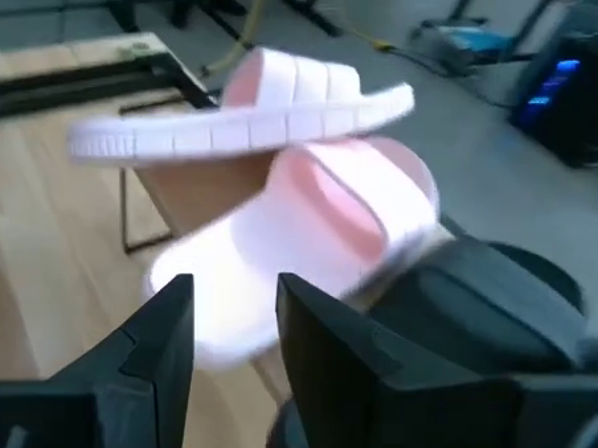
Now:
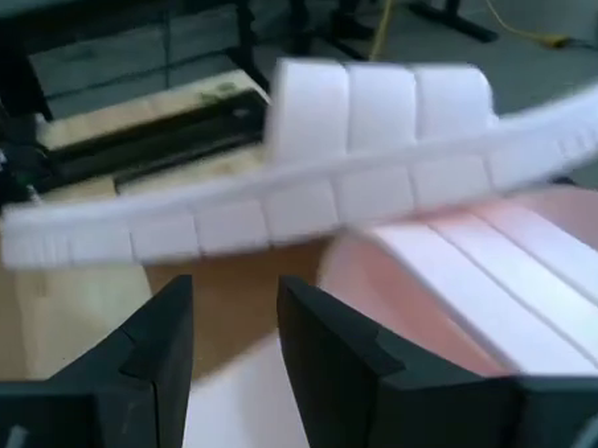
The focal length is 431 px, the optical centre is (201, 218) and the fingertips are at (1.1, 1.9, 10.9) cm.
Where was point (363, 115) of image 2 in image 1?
[302, 84]
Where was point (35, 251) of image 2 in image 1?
[102, 148]
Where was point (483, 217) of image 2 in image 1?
[351, 146]
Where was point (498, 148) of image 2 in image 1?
[360, 110]
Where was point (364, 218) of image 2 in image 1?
[298, 140]
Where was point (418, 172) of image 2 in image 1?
[325, 117]
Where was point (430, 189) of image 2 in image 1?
[330, 127]
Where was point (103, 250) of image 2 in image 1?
[153, 149]
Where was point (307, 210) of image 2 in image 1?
[271, 133]
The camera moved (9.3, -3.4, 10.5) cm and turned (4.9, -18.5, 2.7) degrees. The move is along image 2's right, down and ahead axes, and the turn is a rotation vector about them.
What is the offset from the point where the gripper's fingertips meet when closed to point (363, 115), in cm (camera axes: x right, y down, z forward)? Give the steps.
Match in image 1: (302, 84)
Lens distortion: small
With the camera's turn undone = (302, 84) rotated by (-4.9, 18.5, -2.7) degrees = (455, 100)
Parallax in x = 455 − 363 = 92 px
Pixels from centre = 455 − 201 = 254 px
Depth = (focal length × move right − pixels from centre × move ahead) ÷ parallax = (431 × 9.3 − 254 × 10.5) ÷ 92 = (4008.3 − 2667) ÷ 92 = 1341.3 ÷ 92 = 14.6 cm
Right of the camera = (x − centre x) × depth ÷ focal length = (363 − 201) × 14.6 ÷ 431 = 5.5 cm
Down from the camera = (y − centre y) × depth ÷ focal length = (115 − 218) × 14.6 ÷ 431 = -3.5 cm
Offset = (right, down, depth) − fingertips = (5.5, -3.5, 14.6) − (1.1, 1.9, 10.9) = (4.4, -5.4, 3.7) cm
If I closed now, would that point be between the fingertips? no
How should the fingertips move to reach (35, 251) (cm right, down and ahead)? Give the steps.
Match in image 1: (102, 148)
Lens distortion: small
With the camera's turn undone = (102, 148) rotated by (-4.9, 18.5, -2.7) degrees = (241, 188)
Parallax in x = 241 − 35 = 206 px
Pixels from centre = 241 − 201 = 40 px
Depth = (focal length × move right − pixels from centre × move ahead) ÷ parallax = (431 × 9.3 − 40 × 10.5) ÷ 206 = (4008.3 − 420) ÷ 206 = 3588.3 ÷ 206 = 17.4 cm
Right of the camera = (x − centre x) × depth ÷ focal length = (35 − 201) × 17.4 ÷ 431 = -6.7 cm
Down from the camera = (y − centre y) × depth ÷ focal length = (251 − 218) × 17.4 ÷ 431 = 1.3 cm
Offset = (right, down, depth) − fingertips = (-6.7, 1.3, 17.4) − (1.1, 1.9, 10.9) = (-7.8, -0.6, 6.5) cm
If I closed now, would that point be between the fingertips? no
